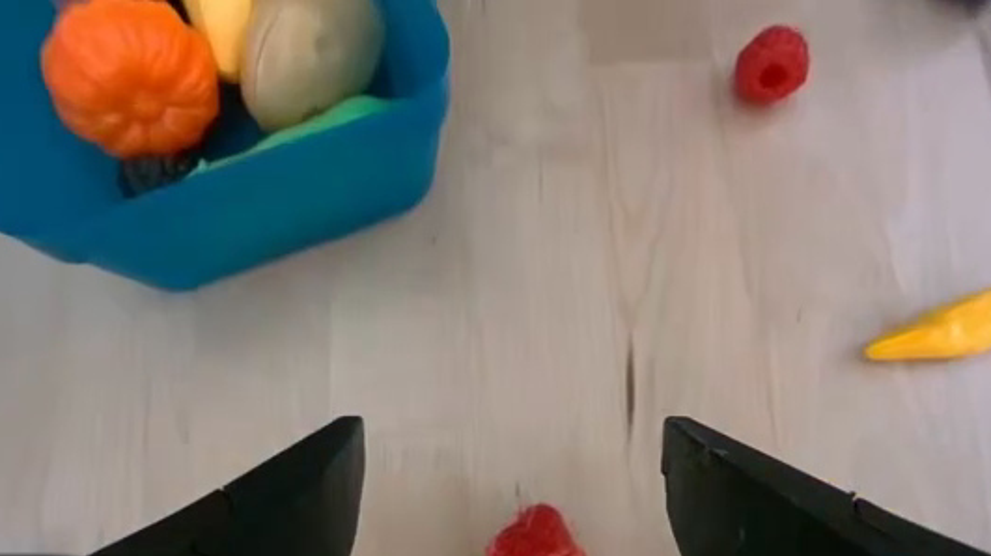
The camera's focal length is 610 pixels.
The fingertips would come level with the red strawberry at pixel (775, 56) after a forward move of 12.0 cm.
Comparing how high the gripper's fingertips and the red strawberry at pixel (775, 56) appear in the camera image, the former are lower.
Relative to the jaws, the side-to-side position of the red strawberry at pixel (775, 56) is 9.8 cm to the right.
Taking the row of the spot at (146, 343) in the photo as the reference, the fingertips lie below it.
